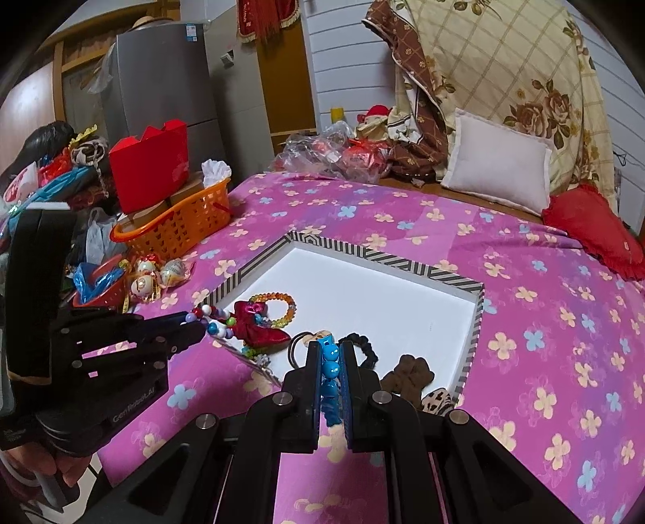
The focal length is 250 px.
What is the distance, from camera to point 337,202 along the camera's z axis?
2.014ft

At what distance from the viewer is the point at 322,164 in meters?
0.837

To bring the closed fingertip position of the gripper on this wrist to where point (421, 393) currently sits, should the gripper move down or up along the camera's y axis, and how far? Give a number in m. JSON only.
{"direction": "down", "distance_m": 0.072}

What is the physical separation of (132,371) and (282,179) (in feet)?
2.675

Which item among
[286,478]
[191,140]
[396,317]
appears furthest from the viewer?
[191,140]

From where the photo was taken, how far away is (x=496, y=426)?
0.176 m

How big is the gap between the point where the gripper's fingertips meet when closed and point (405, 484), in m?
0.092

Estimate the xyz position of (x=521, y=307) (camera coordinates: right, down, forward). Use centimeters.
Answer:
(29.1, 3.1, 28.3)

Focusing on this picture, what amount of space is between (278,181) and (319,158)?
0.688 ft

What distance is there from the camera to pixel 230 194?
0.694 metres

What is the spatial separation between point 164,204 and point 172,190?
0.040 meters

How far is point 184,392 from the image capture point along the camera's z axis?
24.9cm

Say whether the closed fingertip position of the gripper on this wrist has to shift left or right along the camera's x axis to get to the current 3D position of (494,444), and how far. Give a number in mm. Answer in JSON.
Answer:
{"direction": "right", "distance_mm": 44}

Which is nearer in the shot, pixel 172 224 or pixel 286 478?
pixel 286 478

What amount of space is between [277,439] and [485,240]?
47.0 centimetres

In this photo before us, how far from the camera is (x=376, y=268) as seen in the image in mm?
370

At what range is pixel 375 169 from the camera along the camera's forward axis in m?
0.793

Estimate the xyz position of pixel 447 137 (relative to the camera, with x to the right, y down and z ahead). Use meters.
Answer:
(0.470, -0.572, 0.743)

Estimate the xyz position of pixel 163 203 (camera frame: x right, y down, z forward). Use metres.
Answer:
(-0.352, -0.181, 0.438)

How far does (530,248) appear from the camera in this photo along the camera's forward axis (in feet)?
1.240

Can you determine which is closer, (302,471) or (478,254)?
(302,471)

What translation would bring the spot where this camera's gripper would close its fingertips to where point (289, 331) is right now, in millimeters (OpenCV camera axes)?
(-45, 20, 178)

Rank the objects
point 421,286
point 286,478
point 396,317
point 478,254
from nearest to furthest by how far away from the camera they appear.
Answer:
point 286,478
point 396,317
point 421,286
point 478,254

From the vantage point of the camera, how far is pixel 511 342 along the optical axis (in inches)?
9.69

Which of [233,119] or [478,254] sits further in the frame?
[233,119]

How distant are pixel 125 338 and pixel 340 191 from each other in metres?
0.653

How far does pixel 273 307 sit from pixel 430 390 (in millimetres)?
229
